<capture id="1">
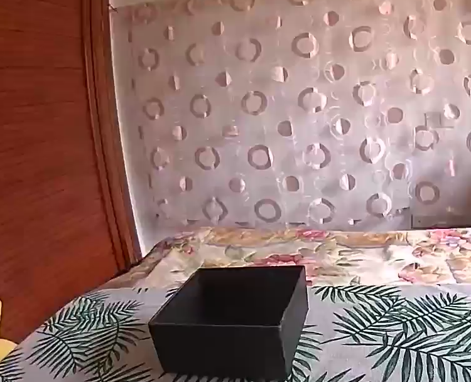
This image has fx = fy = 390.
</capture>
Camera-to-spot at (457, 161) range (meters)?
1.92 m
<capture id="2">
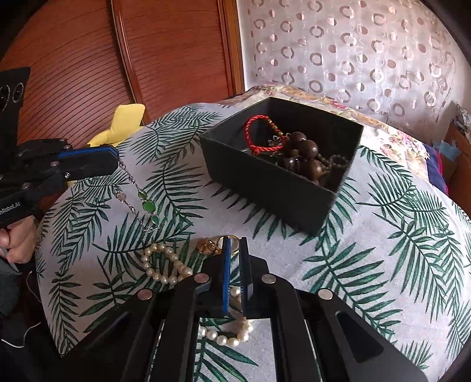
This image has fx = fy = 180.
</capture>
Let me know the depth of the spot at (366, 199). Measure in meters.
0.16 m
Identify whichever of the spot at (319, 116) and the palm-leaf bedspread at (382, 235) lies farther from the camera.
the spot at (319, 116)
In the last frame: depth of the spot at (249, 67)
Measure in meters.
1.81 m
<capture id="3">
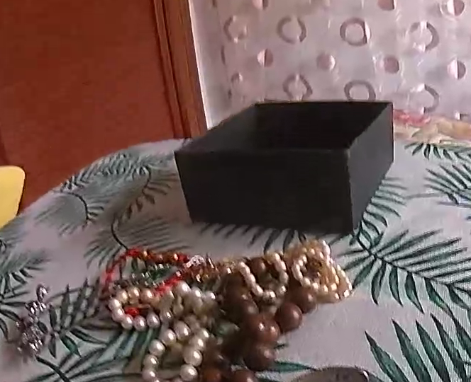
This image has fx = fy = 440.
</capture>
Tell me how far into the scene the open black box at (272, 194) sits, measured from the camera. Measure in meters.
0.29 m
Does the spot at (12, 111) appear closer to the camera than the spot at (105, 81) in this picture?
yep
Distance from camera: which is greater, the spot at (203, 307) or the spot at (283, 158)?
the spot at (283, 158)
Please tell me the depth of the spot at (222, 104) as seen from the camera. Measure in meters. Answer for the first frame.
2.28 m
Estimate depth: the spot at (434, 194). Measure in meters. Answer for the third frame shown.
0.30 m
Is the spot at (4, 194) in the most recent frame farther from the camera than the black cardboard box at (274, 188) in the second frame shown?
yep
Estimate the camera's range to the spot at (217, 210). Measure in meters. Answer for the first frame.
2.42 m
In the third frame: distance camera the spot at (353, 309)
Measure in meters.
0.21 m
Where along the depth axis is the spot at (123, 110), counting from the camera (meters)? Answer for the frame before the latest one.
0.46 m
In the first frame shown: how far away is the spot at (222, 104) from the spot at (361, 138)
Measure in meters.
0.83 m
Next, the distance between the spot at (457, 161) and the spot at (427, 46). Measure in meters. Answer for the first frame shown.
0.68 m
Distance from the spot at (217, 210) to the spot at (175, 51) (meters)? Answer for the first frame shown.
1.04 m
